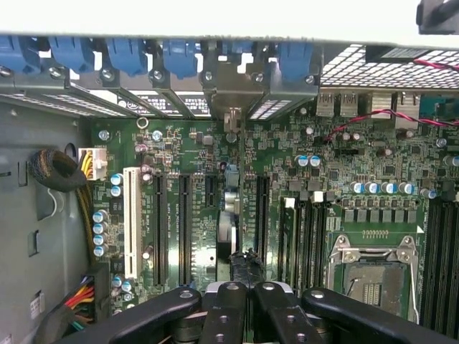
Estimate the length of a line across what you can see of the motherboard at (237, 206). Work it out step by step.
Physical span ≈ 27.3 cm
Opposite edges: (94, 202), (428, 212)
Span in pixels = √((428 - 94)² + (212 - 202)²) = 334 px
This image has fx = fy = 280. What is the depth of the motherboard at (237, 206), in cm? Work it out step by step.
Distance from the camera = focal length · physical span / span in pixels = 280 · 27.3 / 334 = 22.9 cm
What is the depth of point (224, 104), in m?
0.150
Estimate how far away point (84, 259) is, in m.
0.226
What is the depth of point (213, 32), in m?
0.071
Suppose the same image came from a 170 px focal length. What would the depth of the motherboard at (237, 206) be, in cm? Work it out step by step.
Distance from the camera = focal length · physical span / span in pixels = 170 · 27.3 / 334 = 13.9 cm
